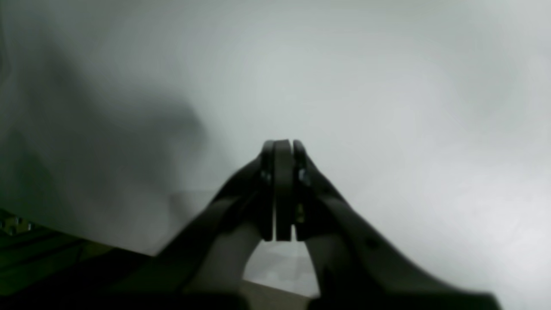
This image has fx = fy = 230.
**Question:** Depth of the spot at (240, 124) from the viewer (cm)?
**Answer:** Estimated at 21.4 cm.

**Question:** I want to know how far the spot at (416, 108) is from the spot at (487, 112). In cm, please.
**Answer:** roughly 4.9 cm

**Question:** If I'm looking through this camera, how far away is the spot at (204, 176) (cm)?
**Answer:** Approximately 22.6 cm.

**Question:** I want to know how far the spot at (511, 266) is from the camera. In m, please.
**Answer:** Maybe 0.173 m.

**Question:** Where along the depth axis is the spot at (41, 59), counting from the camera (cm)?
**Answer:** Close to 26.9 cm.

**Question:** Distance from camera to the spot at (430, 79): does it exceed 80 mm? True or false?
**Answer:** true

